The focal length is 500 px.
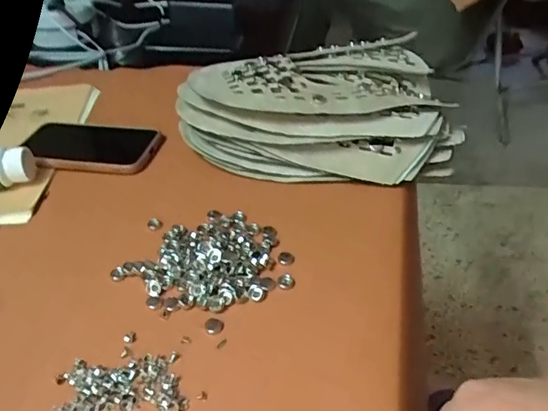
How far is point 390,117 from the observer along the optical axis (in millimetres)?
459

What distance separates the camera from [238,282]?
367 millimetres

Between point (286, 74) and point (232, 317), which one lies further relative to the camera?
point (286, 74)

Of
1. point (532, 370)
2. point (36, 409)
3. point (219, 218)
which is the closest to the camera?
point (36, 409)

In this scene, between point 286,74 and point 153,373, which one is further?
point 286,74

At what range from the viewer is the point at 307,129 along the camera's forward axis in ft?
1.496

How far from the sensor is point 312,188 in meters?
0.470

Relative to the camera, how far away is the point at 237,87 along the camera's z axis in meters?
0.478

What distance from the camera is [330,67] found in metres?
0.562

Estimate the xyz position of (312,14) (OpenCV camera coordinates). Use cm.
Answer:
(8.7, -43.8, 114.6)

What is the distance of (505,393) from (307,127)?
0.322 meters

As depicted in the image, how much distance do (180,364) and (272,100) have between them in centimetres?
25.5

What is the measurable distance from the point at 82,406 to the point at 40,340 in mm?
74

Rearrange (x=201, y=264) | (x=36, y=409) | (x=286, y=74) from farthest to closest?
(x=286, y=74) > (x=201, y=264) > (x=36, y=409)

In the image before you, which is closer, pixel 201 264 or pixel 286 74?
pixel 201 264

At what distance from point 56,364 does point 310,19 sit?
101.0 cm

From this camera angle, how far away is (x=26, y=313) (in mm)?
375

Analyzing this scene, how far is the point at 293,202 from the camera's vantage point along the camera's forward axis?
0.479 m

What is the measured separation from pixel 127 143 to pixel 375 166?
0.274 metres

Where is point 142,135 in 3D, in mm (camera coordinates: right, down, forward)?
(-146, -78, 554)

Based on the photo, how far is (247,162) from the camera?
0.478 meters

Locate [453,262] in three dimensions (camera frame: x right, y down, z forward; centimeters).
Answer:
(57.7, 18.2, 160.8)

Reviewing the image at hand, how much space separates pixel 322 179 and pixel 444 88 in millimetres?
2400
